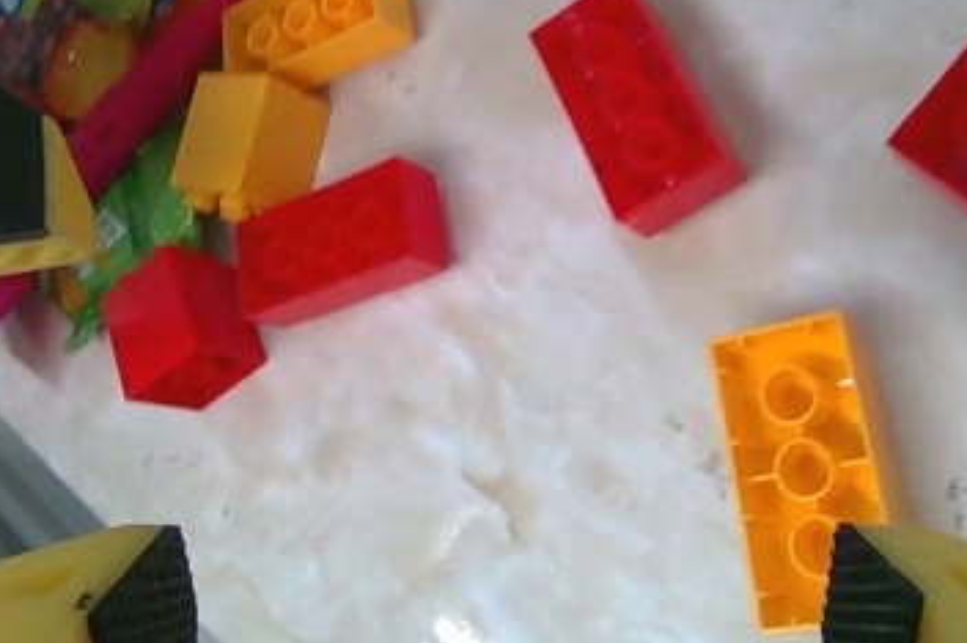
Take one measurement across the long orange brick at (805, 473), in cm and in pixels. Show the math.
Physical size ≈ 3.3 cm
Edges: (733, 486), (888, 459)
Size in the image = √((888 - 733)² + (486 - 459)²) = 157 px
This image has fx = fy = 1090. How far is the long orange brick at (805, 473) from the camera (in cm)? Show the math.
Depth = focal length × physical size / size in the image = 1090 × 3.3 / 157 = 22.9 cm
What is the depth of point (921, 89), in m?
0.263
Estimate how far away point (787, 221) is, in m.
0.271
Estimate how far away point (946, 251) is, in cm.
24.9
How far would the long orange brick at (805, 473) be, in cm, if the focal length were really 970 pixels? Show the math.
Depth = focal length × physical size / size in the image = 970 × 3.3 / 157 = 20.4 cm
